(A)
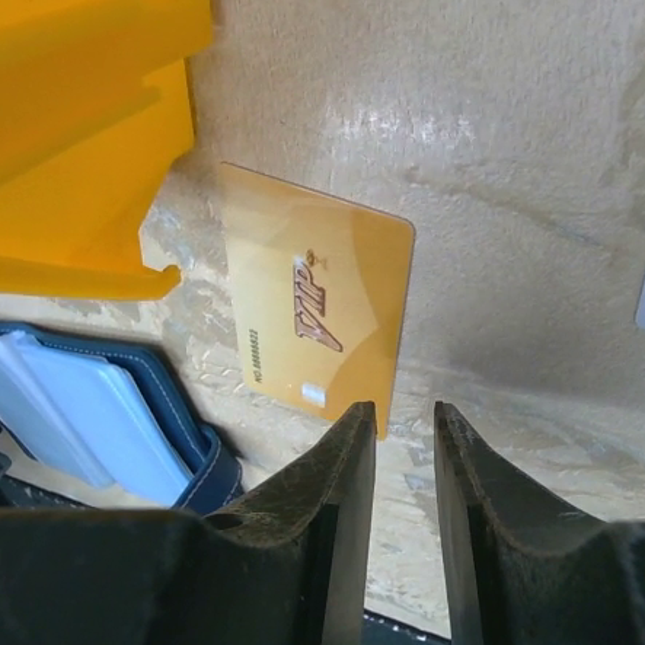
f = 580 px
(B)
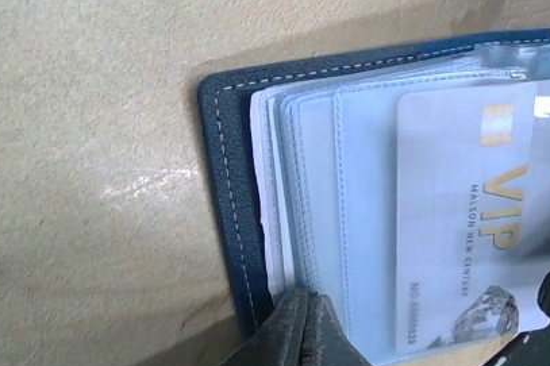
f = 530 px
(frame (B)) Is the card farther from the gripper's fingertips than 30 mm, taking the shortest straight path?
yes

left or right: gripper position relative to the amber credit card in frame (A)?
right

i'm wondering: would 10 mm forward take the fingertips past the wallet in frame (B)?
no

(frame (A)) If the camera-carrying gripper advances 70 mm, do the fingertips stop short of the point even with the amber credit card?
no

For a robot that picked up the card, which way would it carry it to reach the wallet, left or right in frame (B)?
left

